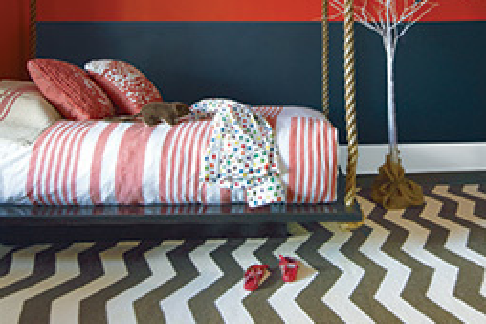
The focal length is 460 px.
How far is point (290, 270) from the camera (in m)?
2.22
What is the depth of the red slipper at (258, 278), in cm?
217.0
